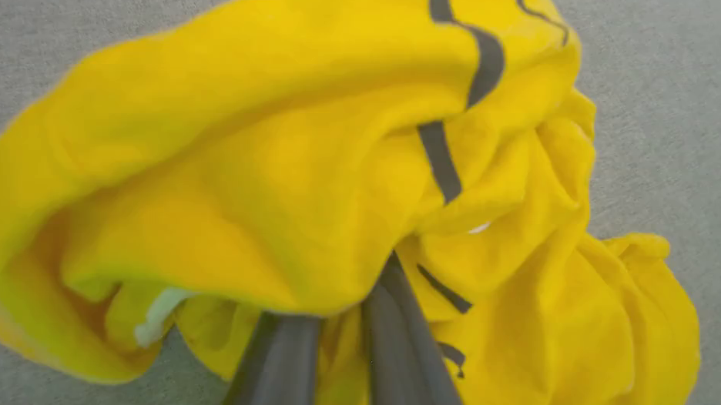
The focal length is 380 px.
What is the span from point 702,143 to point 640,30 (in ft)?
0.259

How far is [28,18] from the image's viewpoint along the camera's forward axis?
0.417 feet

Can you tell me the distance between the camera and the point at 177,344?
0.114m

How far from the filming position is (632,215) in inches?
7.25

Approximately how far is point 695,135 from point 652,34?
0.072m

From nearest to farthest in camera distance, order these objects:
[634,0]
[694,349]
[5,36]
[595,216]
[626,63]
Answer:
[5,36]
[694,349]
[595,216]
[626,63]
[634,0]

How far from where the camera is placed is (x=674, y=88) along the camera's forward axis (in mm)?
227

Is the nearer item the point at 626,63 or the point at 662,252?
the point at 662,252

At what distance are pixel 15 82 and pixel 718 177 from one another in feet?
1.097

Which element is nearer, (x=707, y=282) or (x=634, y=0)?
(x=707, y=282)

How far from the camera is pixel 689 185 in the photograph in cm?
20.3

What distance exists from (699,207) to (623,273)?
9.5cm

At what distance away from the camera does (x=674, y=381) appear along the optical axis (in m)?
0.145

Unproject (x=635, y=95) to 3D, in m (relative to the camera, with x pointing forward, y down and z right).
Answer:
(0.213, -0.060, 0.152)

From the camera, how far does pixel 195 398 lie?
11.1cm

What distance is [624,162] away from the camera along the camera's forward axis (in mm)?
193

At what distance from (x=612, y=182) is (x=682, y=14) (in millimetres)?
175

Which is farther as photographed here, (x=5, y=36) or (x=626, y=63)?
(x=626, y=63)

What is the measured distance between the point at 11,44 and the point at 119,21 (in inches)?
1.53

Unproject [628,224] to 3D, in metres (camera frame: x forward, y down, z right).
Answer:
(0.182, 0.010, 0.124)

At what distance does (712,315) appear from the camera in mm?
186

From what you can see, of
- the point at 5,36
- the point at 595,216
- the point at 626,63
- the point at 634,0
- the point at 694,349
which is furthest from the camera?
the point at 634,0

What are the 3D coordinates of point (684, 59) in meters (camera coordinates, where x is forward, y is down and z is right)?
(0.241, -0.090, 0.205)
